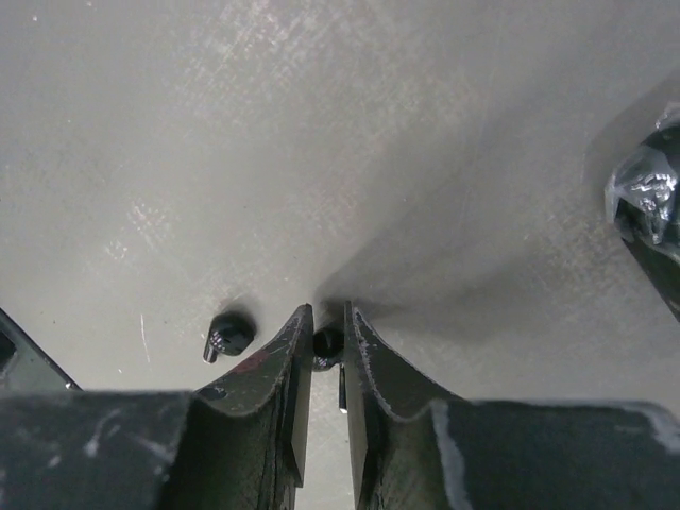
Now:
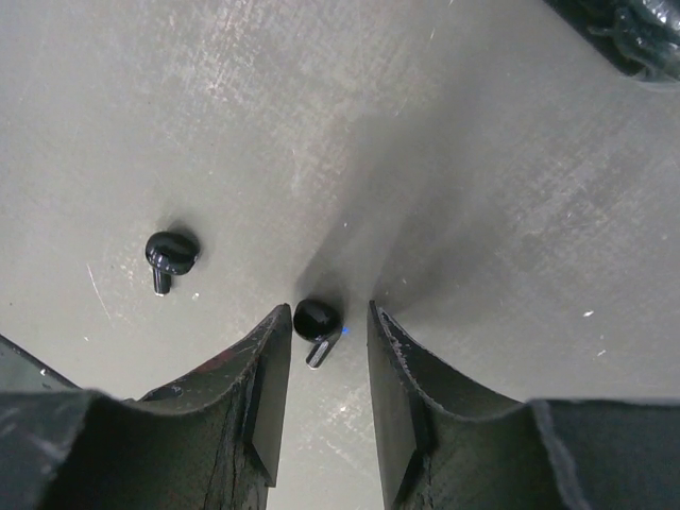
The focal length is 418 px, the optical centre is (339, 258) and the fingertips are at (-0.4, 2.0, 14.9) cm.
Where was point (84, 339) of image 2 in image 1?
[118, 370]
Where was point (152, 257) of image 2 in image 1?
[213, 338]
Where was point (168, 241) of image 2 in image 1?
[231, 327]
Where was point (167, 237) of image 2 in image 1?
[231, 323]
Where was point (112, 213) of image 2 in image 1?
[179, 280]
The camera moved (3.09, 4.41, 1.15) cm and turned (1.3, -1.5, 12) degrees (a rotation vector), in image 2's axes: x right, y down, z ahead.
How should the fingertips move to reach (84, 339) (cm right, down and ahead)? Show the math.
In image 1: (118, 370)
Lens distortion: small
With the camera's turn undone = (118, 370) rotated by (-1.3, 1.5, -12) degrees = (159, 421)
Parallax in y = 421 - 339 = 82 px
Pixels from centre = 421 - 258 = 163 px
Depth = (focal length * move down - pixels from centre * move ahead) / parallax = (418 * 4.41 - 163 * 1.15) / 82 = (1843.38 - 187.45) / 82 = 1655.93 / 82 = 20.2 cm
Right of the camera = (x - centre x) * depth / focal length = (84 - 339) * 20.2 / 418 = -12.3 cm
Down from the camera = (y - centre y) * depth / focal length = (339 - 258) * 20.2 / 418 = 3.9 cm
Offset = (right, down, depth) - fingertips = (-12.3, 3.9, 20.2) - (-0.4, 2.0, 14.9) = (-11.9, 1.9, 5.3) cm
Between the fingers? no
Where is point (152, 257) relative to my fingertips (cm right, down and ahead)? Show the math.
In image 1: (213, 338)
Lens distortion: small
With the camera's turn undone = (213, 338) rotated by (-1.3, 1.5, -12) degrees = (244, 371)
Parallax in y = 371 - 257 = 114 px
Pixels from centre = 371 - 258 = 113 px
Depth = (focal length * move down - pixels from centre * move ahead) / parallax = (418 * 4.41 - 113 * 1.15) / 114 = (1843.38 - 129.95) / 114 = 1713.43 / 114 = 15.0 cm
Right of the camera = (x - centre x) * depth / focal length = (152 - 339) * 15.0 / 418 = -6.7 cm
Down from the camera = (y - centre y) * depth / focal length = (257 - 258) * 15.0 / 418 = 0.0 cm
Offset = (right, down, depth) - fingertips = (-6.7, 0.0, 15.0) - (-0.4, 2.0, 14.9) = (-6.3, -2.0, 0.1) cm
Between the fingers? no
